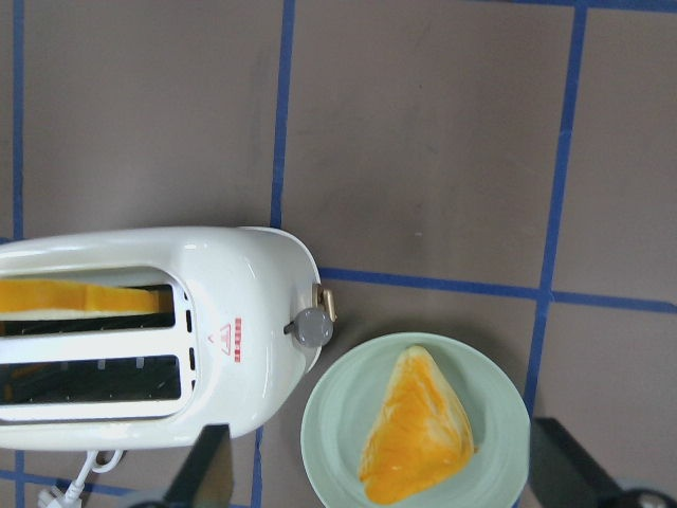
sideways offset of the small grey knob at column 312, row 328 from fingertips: left: 1.2 inches
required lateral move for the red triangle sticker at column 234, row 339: left
